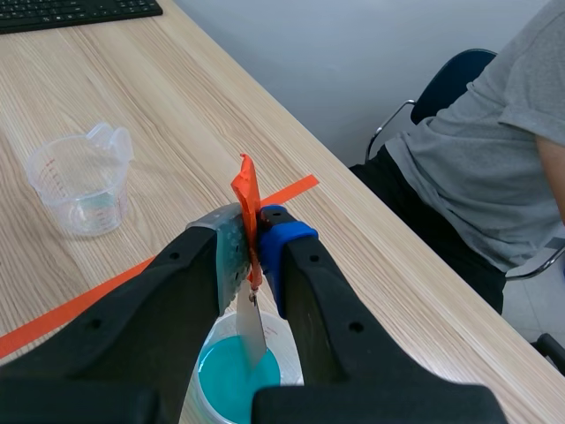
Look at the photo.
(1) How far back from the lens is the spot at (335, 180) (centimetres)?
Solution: 54.1 centimetres
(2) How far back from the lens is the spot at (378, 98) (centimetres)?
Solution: 97.4 centimetres
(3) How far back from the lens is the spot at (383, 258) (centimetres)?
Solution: 47.6 centimetres
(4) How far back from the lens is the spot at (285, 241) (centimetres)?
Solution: 10.0 centimetres
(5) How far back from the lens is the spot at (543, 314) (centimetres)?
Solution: 134.4 centimetres
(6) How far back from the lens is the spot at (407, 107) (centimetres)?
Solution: 90.9 centimetres
